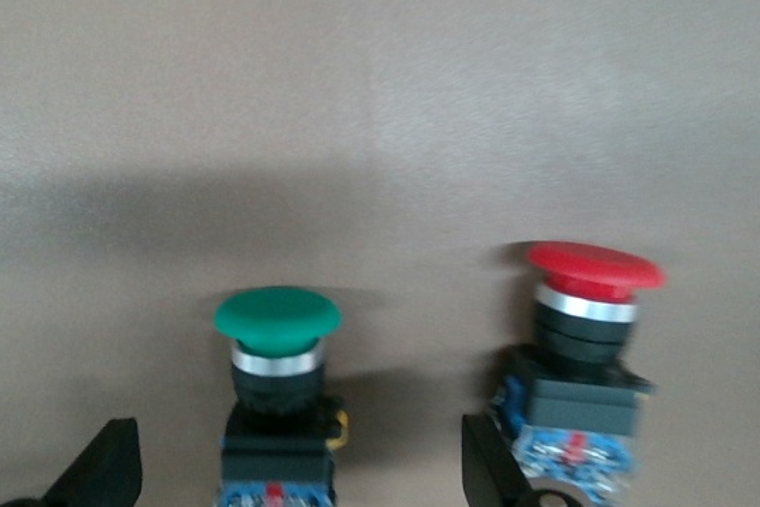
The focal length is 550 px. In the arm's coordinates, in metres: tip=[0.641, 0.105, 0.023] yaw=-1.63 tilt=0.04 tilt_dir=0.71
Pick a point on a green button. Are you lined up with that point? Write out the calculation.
Green button: pixel (280, 417)
Where the gripper would land: (301, 423)
Gap right in the image ≈ -0.006 m
Gap up in the image ≈ 0.002 m
Image right, in the arm's axes = (cos(yaw), sin(yaw)) = (cos(-1.63), sin(-1.63)) = (-0.059, -0.998)
Image up, in the arm's axes = (-sin(yaw), cos(yaw)) = (0.998, -0.059)
Move = gap right * image right + gap up * image up = -0.006 * (-0.059, -0.998) + 0.002 * (0.998, -0.059) = (0.002, 0.006) m
New position = tip + move = (0.641, 0.105) + (0.002, 0.006) = (0.643, 0.111) m
Distance to move = sqrt(0.002^2 + 0.006^2) = 0.006 m
Lined up (within 0.02 m)? 0.006 < 0.02, so yes
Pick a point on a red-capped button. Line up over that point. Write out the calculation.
Red-capped button: pixel (585, 350)
Where the gripper would land: (301, 423)
Gap right in the image ≈ 0.085 m
Gap up in the image ≈ 0.021 m
Image right, in the arm's axes = (cos(yaw), sin(yaw)) = (cos(-1.63), sin(-1.63)) = (-0.059, -0.998)
Image up, in the arm's axes = (-sin(yaw), cos(yaw)) = (0.998, -0.059)
Move = gap right * image right + gap up * image up = 0.085 * (-0.059, -0.998) + 0.021 * (0.998, -0.059) = (0.016, -0.086) m
New position = tip + move = (0.641, 0.105) + (0.016, -0.086) = (0.657, 0.019) m
Distance to move = sqrt(0.016^2 + (-0.086)^2) = 0.087 m
Lined up already (within 0.02 m)? 0.087 >= 0.02, so no
